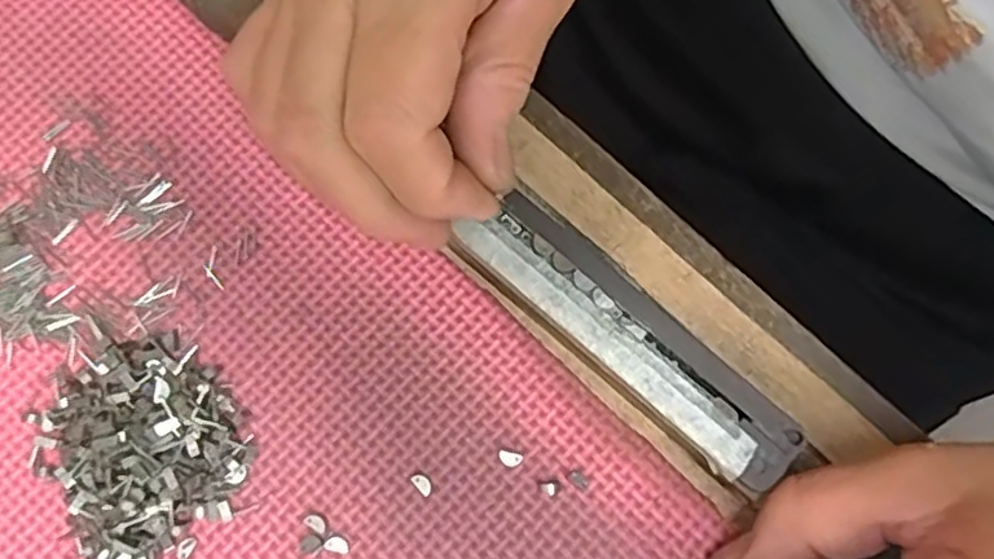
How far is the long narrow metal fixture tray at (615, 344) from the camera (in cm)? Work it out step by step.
Opposite edges: (488, 219), (785, 473)
True size ≈ 10.5 cm
Size in pixels = √((785 - 488)² + (473 - 219)²) = 391 px
Focal length ≈ 740 px
Depth = focal length · true size / size in pixels = 740 · 10.5 / 391 = 19.9 cm
